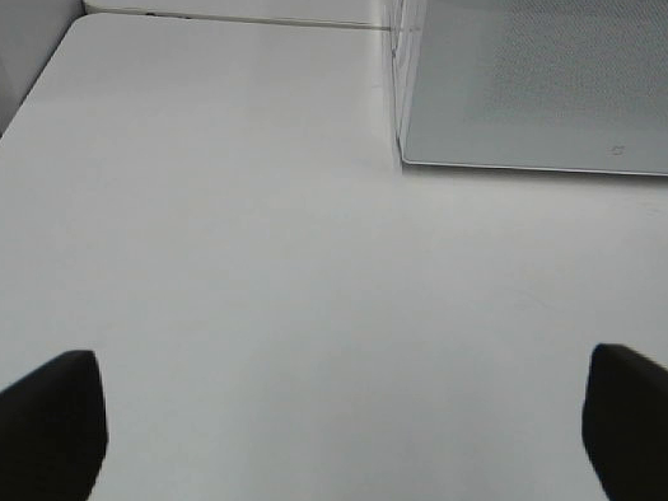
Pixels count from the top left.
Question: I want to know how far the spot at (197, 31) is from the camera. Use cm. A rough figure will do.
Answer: 65 cm.

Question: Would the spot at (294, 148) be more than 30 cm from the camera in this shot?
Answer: Yep.

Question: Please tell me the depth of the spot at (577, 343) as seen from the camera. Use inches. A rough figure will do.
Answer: 16 in.

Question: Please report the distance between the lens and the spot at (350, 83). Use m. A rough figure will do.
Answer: 0.59 m.

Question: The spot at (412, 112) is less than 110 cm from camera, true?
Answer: Yep.

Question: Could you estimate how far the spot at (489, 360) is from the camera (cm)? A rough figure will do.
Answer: 40 cm.

